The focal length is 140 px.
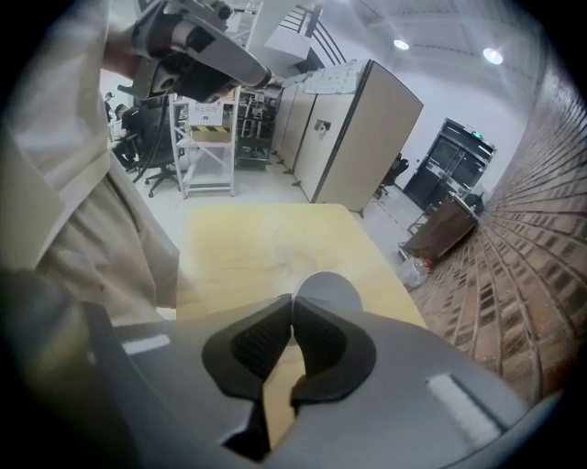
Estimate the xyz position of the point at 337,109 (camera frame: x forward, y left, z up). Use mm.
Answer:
(1207, -482, 1322)

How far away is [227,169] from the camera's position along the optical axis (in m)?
1.690

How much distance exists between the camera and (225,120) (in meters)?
1.050

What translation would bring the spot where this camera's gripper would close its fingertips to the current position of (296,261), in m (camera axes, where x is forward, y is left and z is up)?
(0.237, -0.015, -0.030)

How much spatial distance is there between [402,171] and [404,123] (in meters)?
2.218

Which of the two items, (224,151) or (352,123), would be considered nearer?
(352,123)

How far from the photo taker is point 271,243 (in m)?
0.363

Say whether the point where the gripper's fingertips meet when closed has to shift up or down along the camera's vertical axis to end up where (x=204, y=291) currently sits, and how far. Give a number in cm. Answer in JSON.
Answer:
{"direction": "down", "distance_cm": 7.3}

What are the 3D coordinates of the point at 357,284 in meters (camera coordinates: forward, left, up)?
(0.339, -0.172, -0.151)

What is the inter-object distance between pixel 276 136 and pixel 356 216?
9.133ft

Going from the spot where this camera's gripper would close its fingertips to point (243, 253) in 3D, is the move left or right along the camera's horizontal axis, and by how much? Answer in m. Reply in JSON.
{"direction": "left", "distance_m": 0.113}

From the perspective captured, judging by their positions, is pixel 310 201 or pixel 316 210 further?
pixel 310 201

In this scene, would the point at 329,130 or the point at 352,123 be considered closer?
the point at 352,123

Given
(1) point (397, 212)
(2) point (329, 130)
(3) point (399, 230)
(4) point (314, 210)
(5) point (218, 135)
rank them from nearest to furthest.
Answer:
(4) point (314, 210) < (5) point (218, 135) < (2) point (329, 130) < (3) point (399, 230) < (1) point (397, 212)

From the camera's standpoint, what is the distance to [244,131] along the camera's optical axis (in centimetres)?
306.9

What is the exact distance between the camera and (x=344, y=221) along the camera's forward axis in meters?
0.523

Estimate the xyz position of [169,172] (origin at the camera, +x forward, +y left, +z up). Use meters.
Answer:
(1.410, 1.674, 0.758)

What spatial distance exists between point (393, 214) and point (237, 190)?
3.033 meters

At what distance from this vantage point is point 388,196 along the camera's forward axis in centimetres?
336.6

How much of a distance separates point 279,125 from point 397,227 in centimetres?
348.6

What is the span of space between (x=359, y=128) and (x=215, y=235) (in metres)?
1.626

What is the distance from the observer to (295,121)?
7.027 feet

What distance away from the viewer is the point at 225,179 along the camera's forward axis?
1.518m

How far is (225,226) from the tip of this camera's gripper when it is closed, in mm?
313

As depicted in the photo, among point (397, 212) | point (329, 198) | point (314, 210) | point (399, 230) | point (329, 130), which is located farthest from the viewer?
point (397, 212)

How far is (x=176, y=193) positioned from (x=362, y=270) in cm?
199.1

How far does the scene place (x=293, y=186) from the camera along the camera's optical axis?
2163mm
